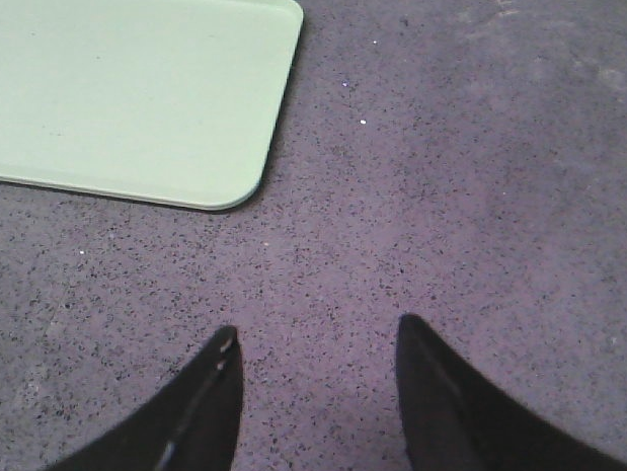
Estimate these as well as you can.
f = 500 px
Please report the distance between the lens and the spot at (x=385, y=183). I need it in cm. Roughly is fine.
Approximately 38 centimeters.
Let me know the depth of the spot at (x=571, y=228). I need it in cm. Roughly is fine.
36 centimeters.
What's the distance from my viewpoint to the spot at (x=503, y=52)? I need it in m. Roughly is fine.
Roughly 0.47 meters.
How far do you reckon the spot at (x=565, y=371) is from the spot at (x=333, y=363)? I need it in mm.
140 millimeters
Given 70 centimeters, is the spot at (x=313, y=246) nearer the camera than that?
yes
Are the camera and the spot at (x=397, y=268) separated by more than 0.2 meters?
yes
